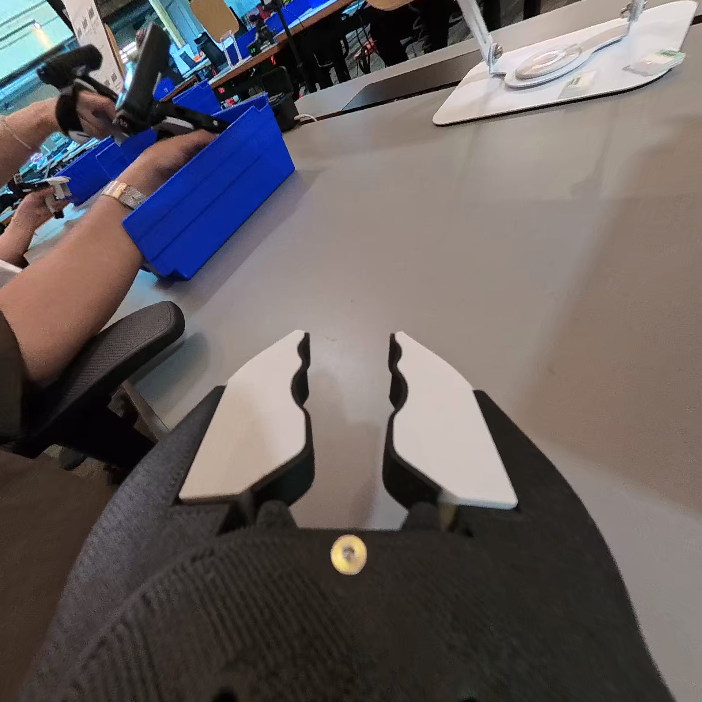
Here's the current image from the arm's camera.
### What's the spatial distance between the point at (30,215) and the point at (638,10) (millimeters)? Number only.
1637

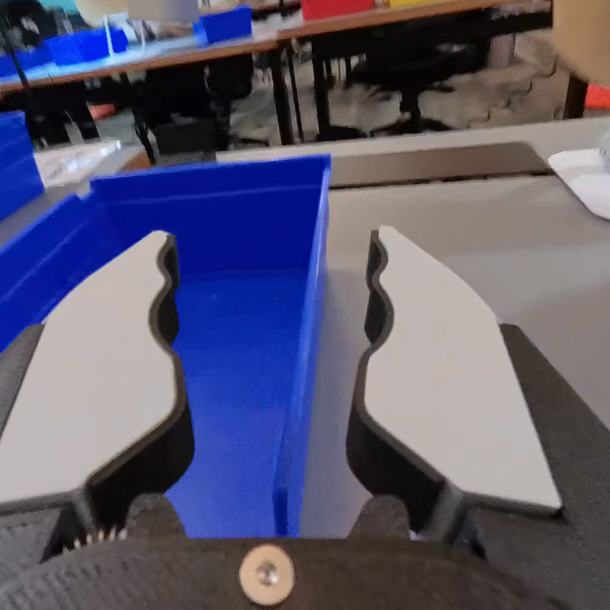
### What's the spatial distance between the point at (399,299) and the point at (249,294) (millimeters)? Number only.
287

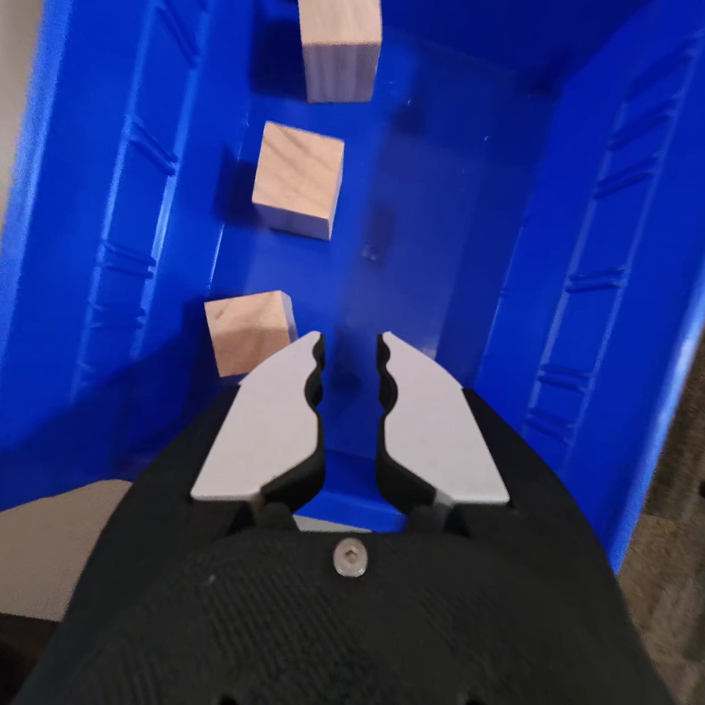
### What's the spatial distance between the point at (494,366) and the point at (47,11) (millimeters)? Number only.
225

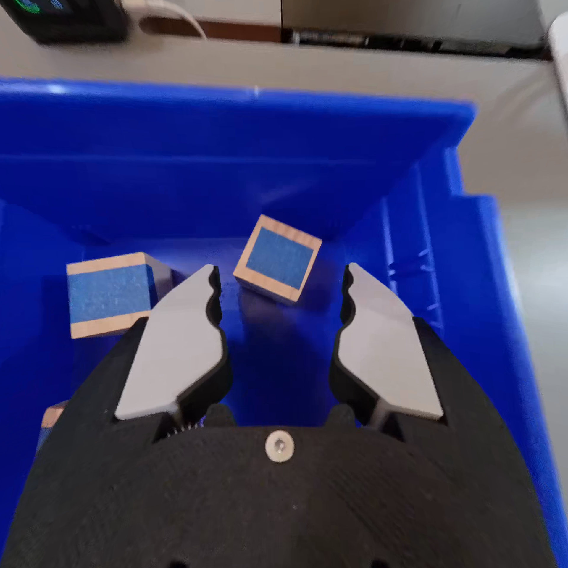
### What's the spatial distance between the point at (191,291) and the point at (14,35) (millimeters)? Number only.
272

